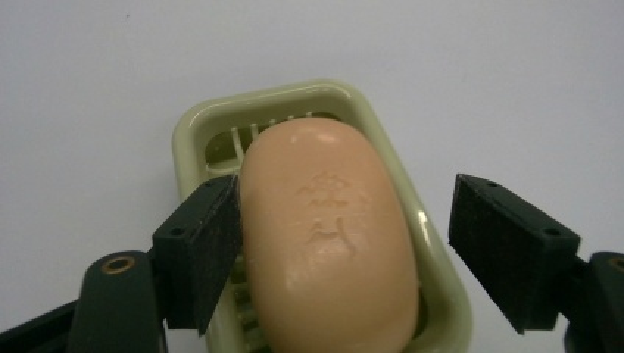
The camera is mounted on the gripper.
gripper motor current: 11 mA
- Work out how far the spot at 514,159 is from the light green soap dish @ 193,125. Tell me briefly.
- Approximately 167 millimeters.
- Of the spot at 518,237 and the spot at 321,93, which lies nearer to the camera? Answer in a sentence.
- The spot at 518,237 is closer.
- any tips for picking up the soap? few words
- Grip gently, it may be slippery
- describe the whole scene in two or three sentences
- A rounded, peach-orange bar of soap with faint embossed marks rests in a light green dish with a slotted base. The dish sits on a plain whitish-grey surface. Two dark gripper fingers reach in from the lower left and lower right.
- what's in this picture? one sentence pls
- An orange bar of soap sits in a light green slotted dish on a plain pale surface, with dark gripper fingers on either side.
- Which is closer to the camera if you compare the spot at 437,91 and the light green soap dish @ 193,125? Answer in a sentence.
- The light green soap dish @ 193,125 is closer to the camera.
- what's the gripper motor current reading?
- 11 mA
